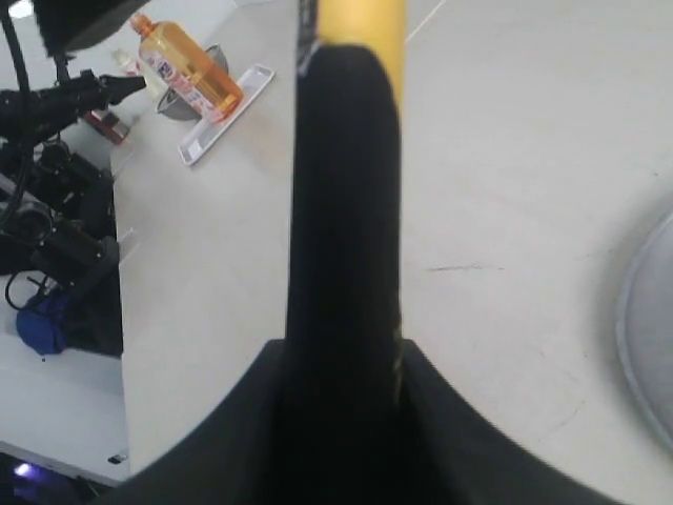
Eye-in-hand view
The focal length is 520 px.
> Which is farther out, the orange bottle seen at (188, 66) or the black handle seen at (347, 211)? Answer in a sentence.
That would be the orange bottle.
> Range to the spot at pixel (531, 245) (cm)? Tell me briefly.
Estimated at 37.0 centimetres.
> What's the camera depth reading for the spot at pixel (620, 16) (cm)? Tell me briefly.
46.9 centimetres.
